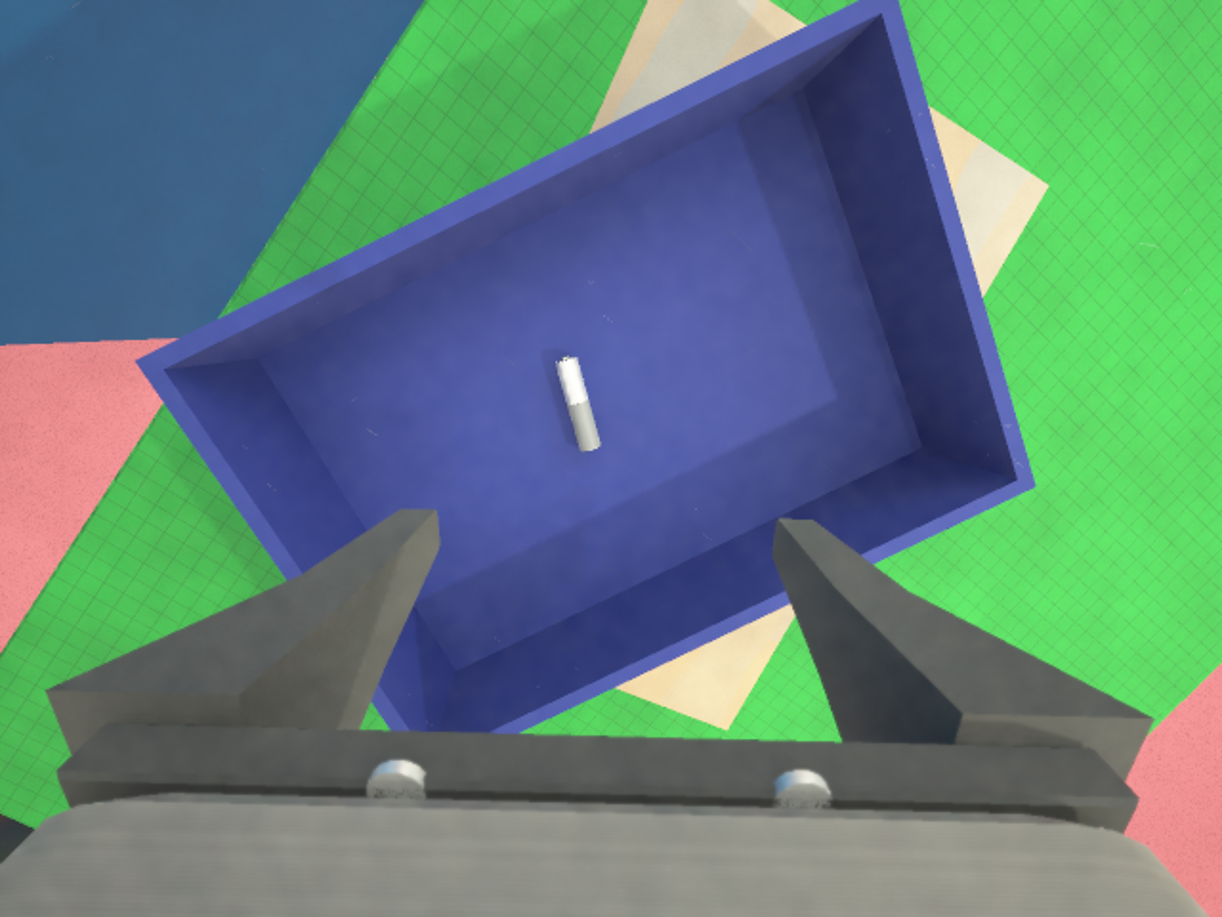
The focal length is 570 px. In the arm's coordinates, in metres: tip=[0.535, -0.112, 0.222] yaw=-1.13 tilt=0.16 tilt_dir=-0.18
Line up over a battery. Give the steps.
Battery: pixel (577, 404)
Going straight down, the gripper lands at: (578, 410)
Error right in the picture ≈ 0.000 m
Error up in the picture ≈ 0.002 m
Picture right, in the arm's axes = (cos(yaw), sin(yaw)) = (cos(-1.13), sin(-1.13)) = (0.427, -0.904)
Picture up, in the arm's axes = (-sin(yaw), cos(yaw)) = (0.904, 0.427)
Move = error right × picture right + error up × picture up = 0.000 × (0.427, -0.904) + 0.002 × (0.904, 0.427) = (0.002, 0.001) m
New position = tip + move = (0.535, -0.112) + (0.002, 0.001) = (0.537, -0.111) m
Distance to move = √(0.002² + 0.001²) = 0.002 m
Lined up to begin with (within 0.02 m)? 0.002 < 0.02, so yes
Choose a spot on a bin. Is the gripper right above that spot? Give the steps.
Bin: pixel (701, 346)
Going straight down, the gripper lands at: (578, 410)
Error right in the picture ≈ 0.059 m
Error up in the picture ≈ 0.030 m
Picture right, in the arm's axes = (cos(yaw), sin(yaw)) = (cos(-1.13), sin(-1.13)) = (0.427, -0.904)
Picture up, in the arm's axes = (-sin(yaw), cos(yaw)) = (0.904, 0.427)
Move = error right × picture right + error up × picture up = 0.059 × (0.427, -0.904) + 0.030 × (0.904, 0.427) = (0.052, -0.041) m
New position = tip + move = (0.535, -0.112) + (0.052, -0.041) = (0.587, -0.153) m
Distance to move = √(0.052² + (-0.041)²) = 0.066 m
Lined up (within 0.02 m)? 0.066 ≥ 0.02, so no
